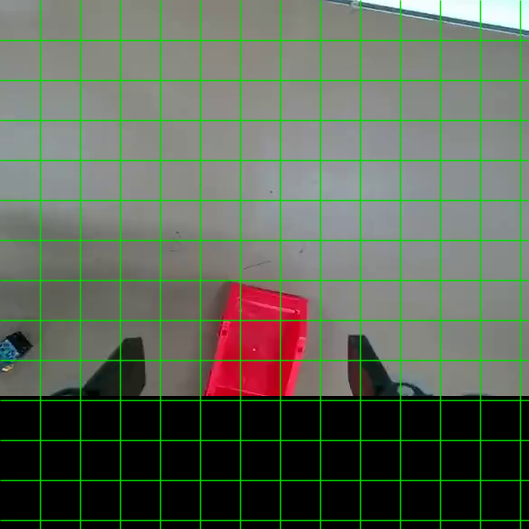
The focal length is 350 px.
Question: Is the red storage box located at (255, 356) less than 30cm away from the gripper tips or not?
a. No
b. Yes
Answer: a. No

